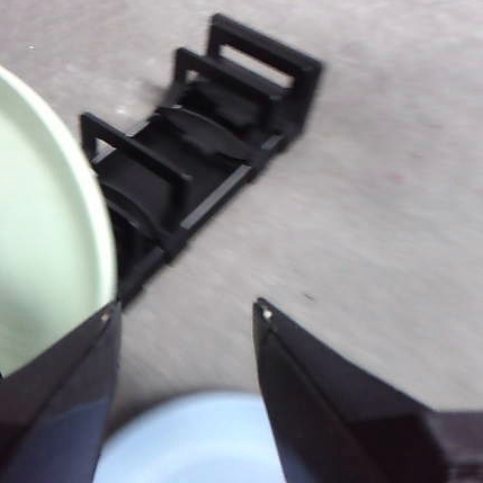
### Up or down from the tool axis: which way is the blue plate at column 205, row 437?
Down

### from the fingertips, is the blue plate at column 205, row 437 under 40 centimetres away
Yes

